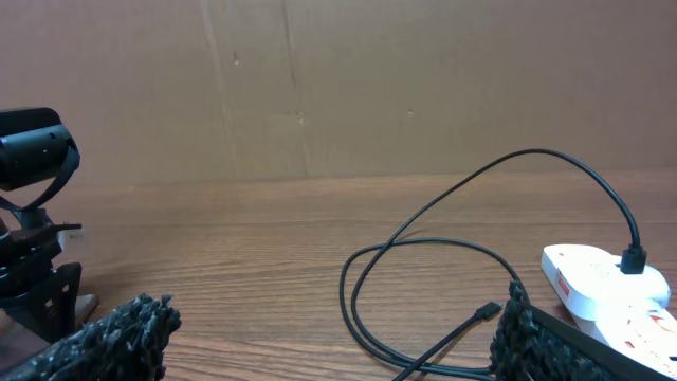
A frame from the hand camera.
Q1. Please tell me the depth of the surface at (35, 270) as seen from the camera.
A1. 30.3 cm

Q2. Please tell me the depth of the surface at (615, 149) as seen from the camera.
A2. 55.6 cm

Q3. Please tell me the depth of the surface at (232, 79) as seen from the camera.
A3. 60.9 cm

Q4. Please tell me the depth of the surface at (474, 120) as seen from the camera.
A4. 57.2 cm

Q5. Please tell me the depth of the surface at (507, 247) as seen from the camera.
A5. 40.6 cm

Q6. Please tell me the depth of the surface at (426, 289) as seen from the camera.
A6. 35.8 cm

